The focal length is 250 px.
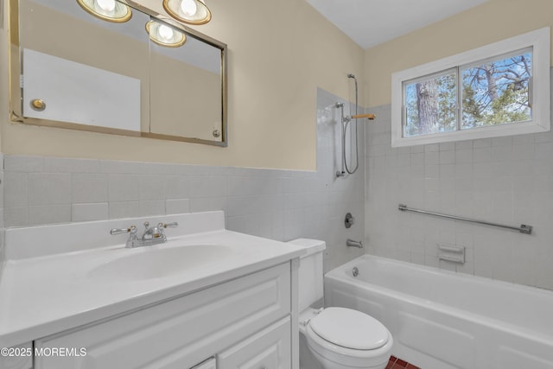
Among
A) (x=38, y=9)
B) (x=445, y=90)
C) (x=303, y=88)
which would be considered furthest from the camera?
(x=445, y=90)

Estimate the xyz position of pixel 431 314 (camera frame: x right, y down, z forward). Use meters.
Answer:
(0.96, 0.80, 1.54)

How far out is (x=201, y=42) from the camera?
1.33 m

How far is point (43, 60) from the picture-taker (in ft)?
2.98

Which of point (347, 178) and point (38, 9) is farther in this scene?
point (347, 178)

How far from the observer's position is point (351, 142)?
2.42 meters

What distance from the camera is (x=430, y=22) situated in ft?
7.24

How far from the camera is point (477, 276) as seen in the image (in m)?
2.02

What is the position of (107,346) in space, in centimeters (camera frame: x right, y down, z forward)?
(-36, 34, 53)

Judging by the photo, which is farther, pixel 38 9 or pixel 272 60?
pixel 272 60

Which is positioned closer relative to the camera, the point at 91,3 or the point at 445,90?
the point at 91,3

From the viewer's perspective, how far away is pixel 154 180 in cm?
115

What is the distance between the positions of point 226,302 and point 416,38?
274 centimetres

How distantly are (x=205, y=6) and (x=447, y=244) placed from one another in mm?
2477

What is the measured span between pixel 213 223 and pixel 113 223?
452 millimetres

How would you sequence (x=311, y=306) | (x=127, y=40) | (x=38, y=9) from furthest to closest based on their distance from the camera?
(x=311, y=306)
(x=127, y=40)
(x=38, y=9)

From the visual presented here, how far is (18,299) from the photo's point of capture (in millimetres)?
531

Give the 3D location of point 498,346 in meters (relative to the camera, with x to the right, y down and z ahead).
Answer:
(1.18, 0.86, 1.33)

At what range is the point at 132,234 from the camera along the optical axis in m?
1.03

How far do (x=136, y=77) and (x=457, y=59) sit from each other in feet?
8.01

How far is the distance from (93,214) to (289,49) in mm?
1609

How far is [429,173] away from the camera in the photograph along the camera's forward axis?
2256mm

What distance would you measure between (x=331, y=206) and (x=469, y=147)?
48.2 inches
